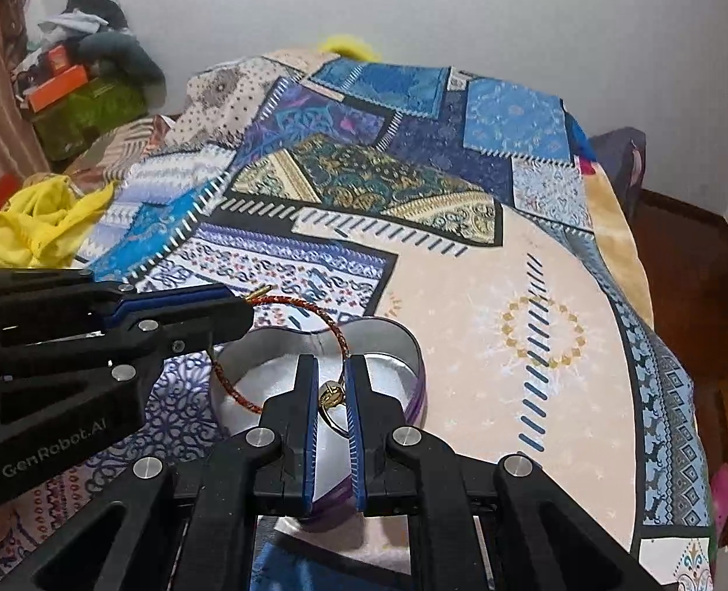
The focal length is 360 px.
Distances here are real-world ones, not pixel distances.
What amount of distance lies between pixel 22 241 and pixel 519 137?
874 millimetres

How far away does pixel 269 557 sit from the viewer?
120 mm

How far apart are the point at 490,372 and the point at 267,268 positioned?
0.546 ft

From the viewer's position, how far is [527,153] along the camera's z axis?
0.51 metres

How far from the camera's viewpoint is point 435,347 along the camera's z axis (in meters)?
0.20

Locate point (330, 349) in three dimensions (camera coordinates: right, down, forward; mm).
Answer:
(-16, 26, 173)

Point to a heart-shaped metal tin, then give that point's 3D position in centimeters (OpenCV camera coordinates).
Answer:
(395, 345), at (1.5, 2.3, 16.6)

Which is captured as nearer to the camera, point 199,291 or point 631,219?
point 199,291

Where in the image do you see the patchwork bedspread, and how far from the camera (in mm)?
(453,220), 273 mm

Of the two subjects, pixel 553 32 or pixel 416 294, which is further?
pixel 553 32

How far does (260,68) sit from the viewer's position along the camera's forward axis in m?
0.53

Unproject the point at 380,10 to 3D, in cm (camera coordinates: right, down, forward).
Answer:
(9.1, -101.9, 99.7)

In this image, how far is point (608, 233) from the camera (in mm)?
417

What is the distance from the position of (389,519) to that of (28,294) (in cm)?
16.9

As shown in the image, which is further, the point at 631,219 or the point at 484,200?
the point at 631,219

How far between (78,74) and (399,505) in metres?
1.69

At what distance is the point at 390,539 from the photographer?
123 millimetres

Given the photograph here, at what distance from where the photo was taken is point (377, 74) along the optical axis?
651 mm

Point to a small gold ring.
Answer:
(334, 395)

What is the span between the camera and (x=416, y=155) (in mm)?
503
